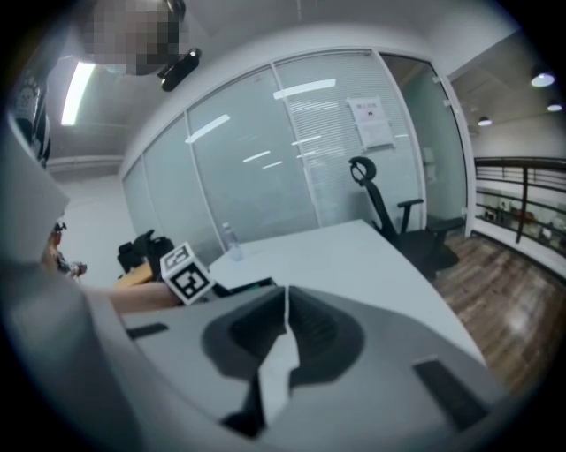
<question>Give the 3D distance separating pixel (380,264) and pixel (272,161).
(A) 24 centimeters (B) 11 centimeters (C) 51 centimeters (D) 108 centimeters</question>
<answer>(D) 108 centimeters</answer>
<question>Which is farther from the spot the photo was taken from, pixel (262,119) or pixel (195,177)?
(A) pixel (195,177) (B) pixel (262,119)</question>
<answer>(A) pixel (195,177)</answer>
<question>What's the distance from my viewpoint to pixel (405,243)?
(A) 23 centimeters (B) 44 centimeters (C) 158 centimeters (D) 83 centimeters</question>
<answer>(D) 83 centimeters</answer>
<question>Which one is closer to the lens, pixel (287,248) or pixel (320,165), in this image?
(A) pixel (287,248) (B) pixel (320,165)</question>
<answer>(A) pixel (287,248)</answer>
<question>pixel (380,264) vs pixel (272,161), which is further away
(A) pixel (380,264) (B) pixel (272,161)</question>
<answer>(B) pixel (272,161)</answer>
